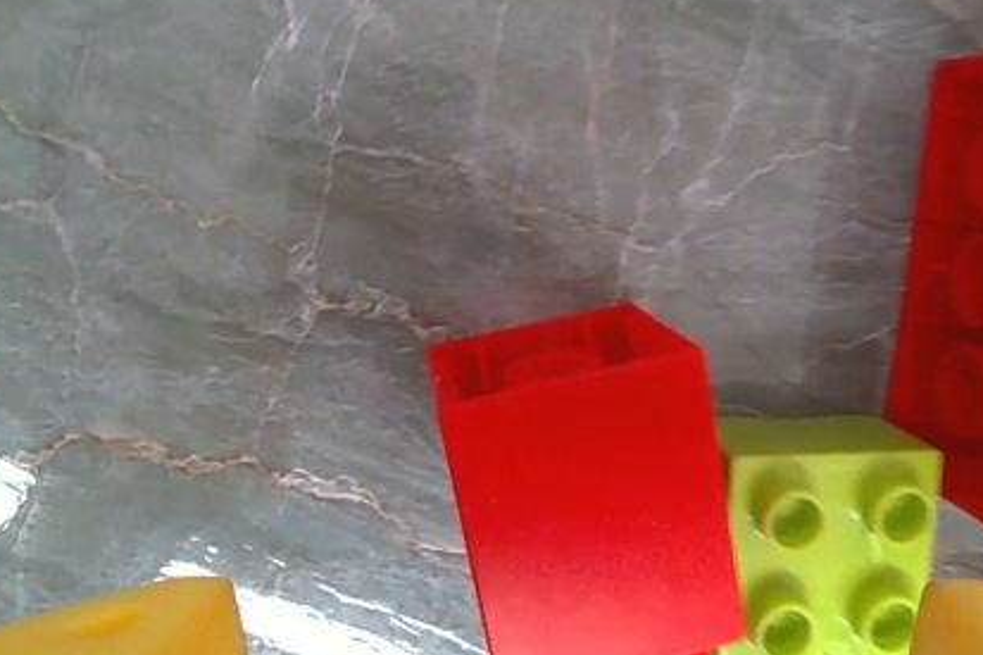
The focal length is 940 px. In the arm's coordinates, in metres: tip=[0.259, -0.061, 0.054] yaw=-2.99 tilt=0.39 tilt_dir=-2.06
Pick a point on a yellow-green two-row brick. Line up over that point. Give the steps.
Yellow-green two-row brick: at (815, 634)
Spot straight below the gripper: (546, 560)
Offset right in the image ≈ 0.038 m
Offset up in the image ≈ -0.020 m
Image right, in the arm's axes = (cos(yaw), sin(yaw)) = (cos(-2.99), sin(-2.99)) = (-0.989, -0.151)
Image up, in the arm's axes = (-sin(yaw), cos(yaw)) = (0.151, -0.989)
Move = offset right * image right + offset up * image up = 0.038 * (-0.989, -0.151) + (-0.020) * (0.151, -0.989) = (-0.041, 0.014) m
New position = tip + move = (0.259, -0.061) + (-0.041, 0.014) = (0.218, -0.047) m
Length of the move = sqrt((-0.041)^2 + 0.014^2) = 0.043 m
Lined up before the move (within 0.02 m)? 0.043 >= 0.02, so no
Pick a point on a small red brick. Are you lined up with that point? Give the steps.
Small red brick: at (586, 501)
Spot straight below the gripper: (546, 560)
Offset right in the image ≈ 0.005 m
Offset up in the image ≈ 0.006 m
Image right, in the arm's axes = (cos(yaw), sin(yaw)) = (cos(-2.99), sin(-2.99)) = (-0.989, -0.151)
Image up, in the arm's axes = (-sin(yaw), cos(yaw)) = (0.151, -0.989)
Move = offset right * image right + offset up * image up = 0.005 * (-0.989, -0.151) + 0.006 * (0.151, -0.989) = (-0.004, -0.007) m
New position = tip + move = (0.259, -0.061) + (-0.004, -0.007) = (0.255, -0.068) m
Length of the move = sqrt((-0.004)^2 + (-0.007)^2) = 0.008 m
Lined up (within 0.02 m)? 0.008 < 0.02, so yes
